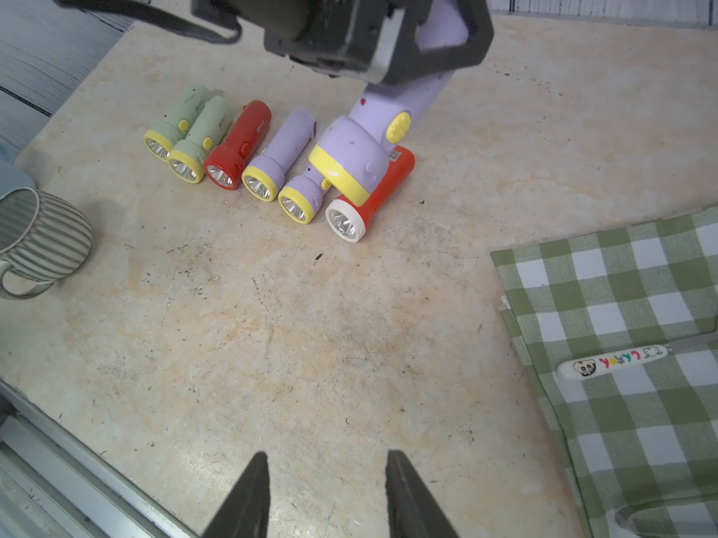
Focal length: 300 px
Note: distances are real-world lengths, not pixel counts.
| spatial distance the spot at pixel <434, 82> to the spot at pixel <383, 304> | 18.1cm |
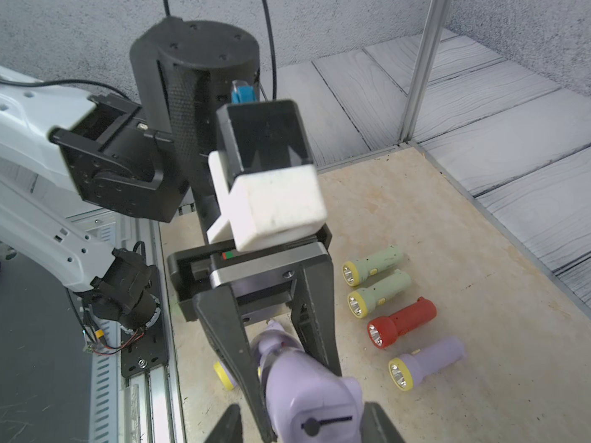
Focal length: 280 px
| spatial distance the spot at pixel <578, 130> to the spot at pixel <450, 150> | 26.0cm |
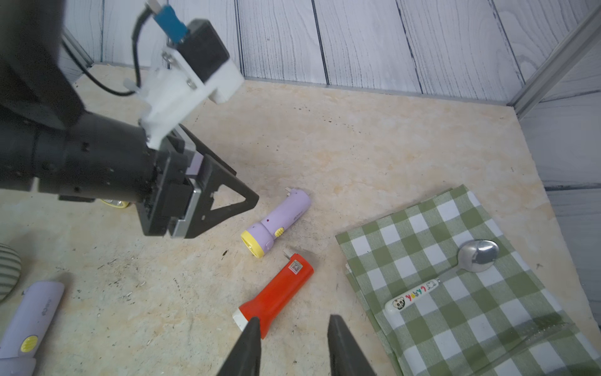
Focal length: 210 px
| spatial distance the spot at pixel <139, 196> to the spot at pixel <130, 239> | 25.2cm |
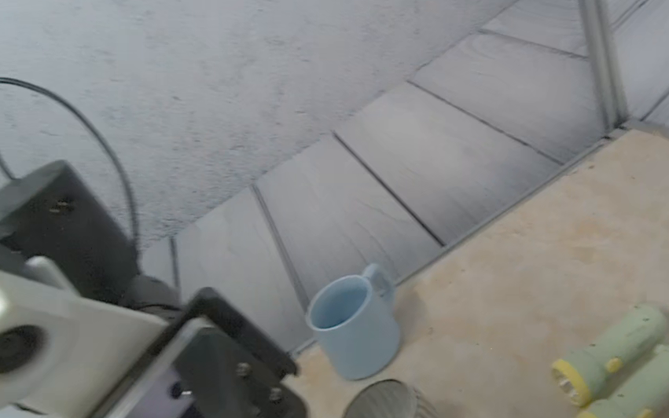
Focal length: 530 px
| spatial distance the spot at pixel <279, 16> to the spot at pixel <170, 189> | 25.3cm |
